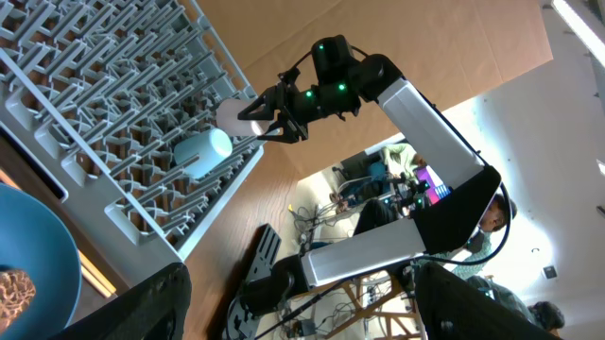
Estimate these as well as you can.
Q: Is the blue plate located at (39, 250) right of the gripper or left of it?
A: Left.
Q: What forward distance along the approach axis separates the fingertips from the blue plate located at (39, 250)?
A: Approx. 18.6 centimeters.
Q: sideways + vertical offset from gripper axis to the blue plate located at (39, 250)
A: Left: 28.8 centimeters; down: 15.1 centimeters.
